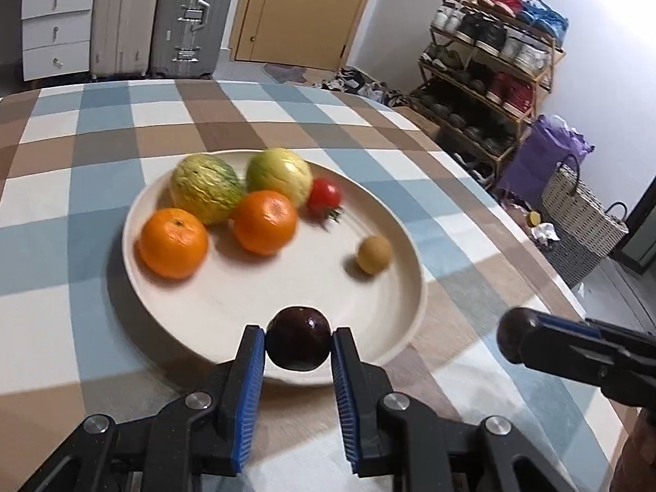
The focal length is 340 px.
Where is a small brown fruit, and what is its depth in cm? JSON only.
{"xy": [373, 254], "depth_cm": 25.8}
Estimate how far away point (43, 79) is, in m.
1.372
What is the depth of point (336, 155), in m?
0.417
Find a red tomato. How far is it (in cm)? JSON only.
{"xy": [324, 196], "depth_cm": 28.8}
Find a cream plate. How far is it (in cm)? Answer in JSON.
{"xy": [395, 339], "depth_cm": 20.7}
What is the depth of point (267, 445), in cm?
16.2
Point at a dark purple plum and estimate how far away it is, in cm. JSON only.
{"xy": [298, 345], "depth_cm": 11.9}
